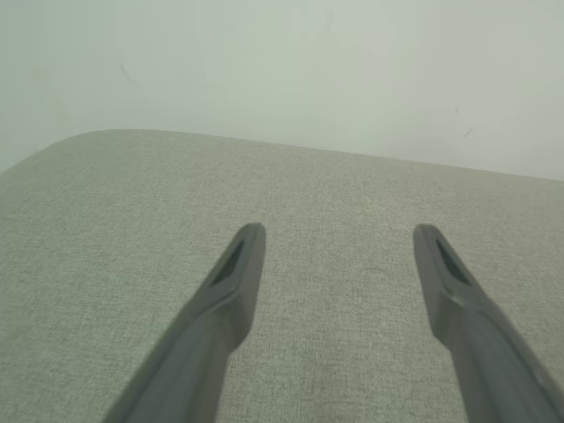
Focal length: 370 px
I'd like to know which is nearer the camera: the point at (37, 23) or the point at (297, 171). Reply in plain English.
The nearer to the camera, of the point at (37, 23) and the point at (297, 171), is the point at (297, 171).
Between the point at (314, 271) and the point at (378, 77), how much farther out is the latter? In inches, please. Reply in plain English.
The depth gap between the point at (314, 271) and the farther point at (378, 77) is 13.4in.
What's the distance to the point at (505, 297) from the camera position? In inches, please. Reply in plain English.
The point at (505, 297) appears at a camera distance of 9.7in.
